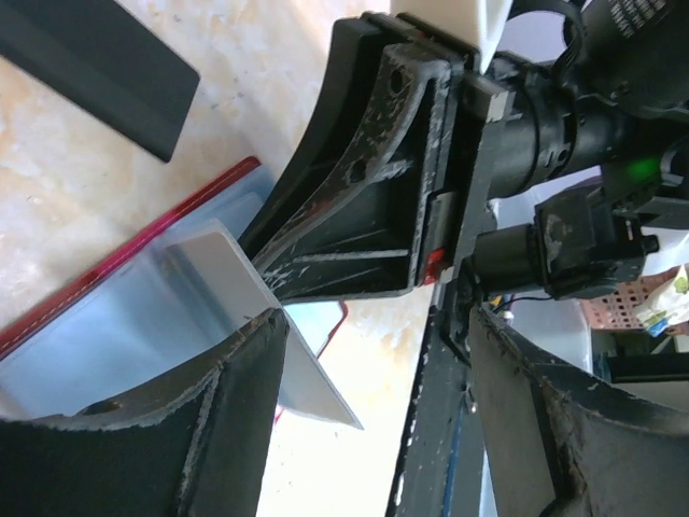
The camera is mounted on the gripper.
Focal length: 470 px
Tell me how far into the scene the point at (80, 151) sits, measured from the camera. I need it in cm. about 17.3 centimetres
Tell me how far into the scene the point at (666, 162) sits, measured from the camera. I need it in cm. about 20.8 centimetres
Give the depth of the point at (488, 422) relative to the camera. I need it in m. about 0.120 metres
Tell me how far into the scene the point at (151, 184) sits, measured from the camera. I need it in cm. about 19.4 centimetres
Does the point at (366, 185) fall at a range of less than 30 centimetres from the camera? yes
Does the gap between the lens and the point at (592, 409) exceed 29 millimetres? yes
